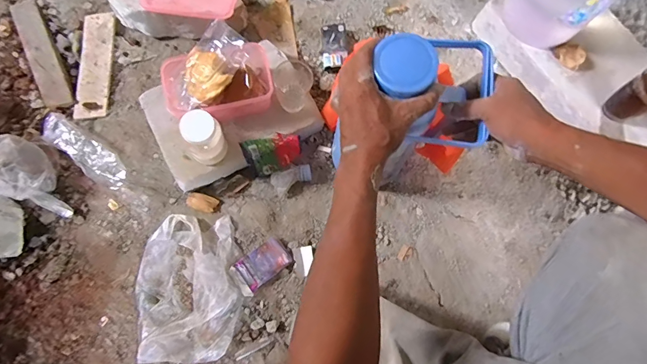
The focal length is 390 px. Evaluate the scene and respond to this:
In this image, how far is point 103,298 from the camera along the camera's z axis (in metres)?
0.692

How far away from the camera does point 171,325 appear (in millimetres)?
686

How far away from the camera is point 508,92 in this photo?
1.463 ft

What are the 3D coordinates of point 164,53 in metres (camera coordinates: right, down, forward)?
(-0.346, -0.278, 0.822)

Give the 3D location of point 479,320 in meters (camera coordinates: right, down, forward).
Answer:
(0.281, 0.251, 0.722)

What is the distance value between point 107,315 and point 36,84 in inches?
20.01

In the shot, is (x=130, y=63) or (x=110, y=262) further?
(x=130, y=63)

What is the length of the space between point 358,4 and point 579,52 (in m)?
0.441

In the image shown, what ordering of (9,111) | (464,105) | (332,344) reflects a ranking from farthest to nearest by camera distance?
1. (9,111)
2. (464,105)
3. (332,344)

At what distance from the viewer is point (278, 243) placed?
739 millimetres

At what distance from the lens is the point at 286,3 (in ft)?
2.844

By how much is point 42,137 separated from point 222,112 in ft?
1.296

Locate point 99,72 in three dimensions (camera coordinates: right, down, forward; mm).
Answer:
(-481, -235, 807)

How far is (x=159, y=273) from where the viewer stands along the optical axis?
2.316 feet

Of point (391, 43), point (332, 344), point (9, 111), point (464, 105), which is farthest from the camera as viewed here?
point (9, 111)

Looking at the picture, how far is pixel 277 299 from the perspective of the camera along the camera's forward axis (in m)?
0.731

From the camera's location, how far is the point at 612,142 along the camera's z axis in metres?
0.395

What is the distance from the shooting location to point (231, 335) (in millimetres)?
697

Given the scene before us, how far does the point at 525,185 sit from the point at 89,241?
0.857 m

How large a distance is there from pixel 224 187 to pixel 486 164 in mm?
517

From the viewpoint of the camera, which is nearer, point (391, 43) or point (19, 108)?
point (391, 43)

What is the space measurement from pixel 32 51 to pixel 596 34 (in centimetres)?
113.5

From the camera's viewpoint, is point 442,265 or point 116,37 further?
point 116,37
